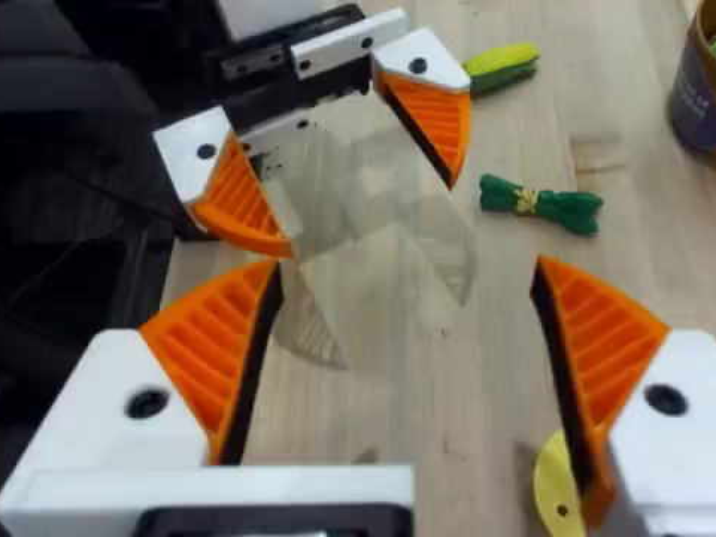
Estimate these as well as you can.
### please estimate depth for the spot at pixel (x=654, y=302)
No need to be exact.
41 cm

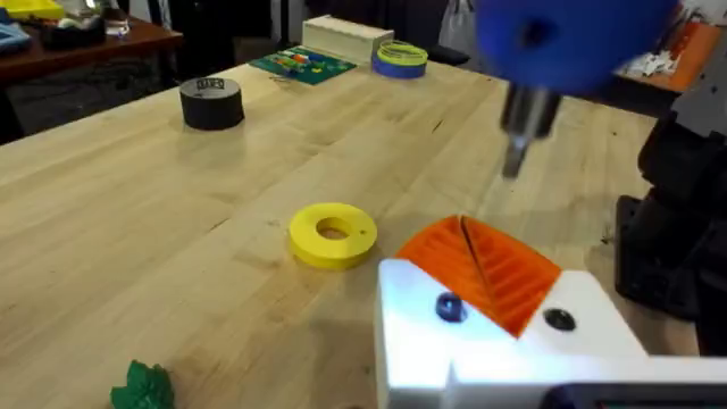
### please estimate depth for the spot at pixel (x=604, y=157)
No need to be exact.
66 cm

